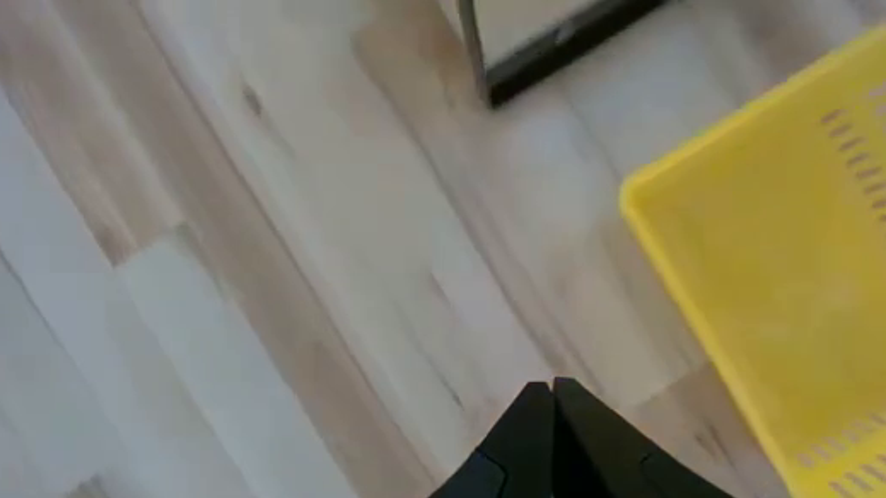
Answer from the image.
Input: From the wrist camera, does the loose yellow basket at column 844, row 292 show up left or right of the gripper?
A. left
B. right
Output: B
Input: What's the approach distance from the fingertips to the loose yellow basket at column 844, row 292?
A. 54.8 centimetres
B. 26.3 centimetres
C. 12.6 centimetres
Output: C
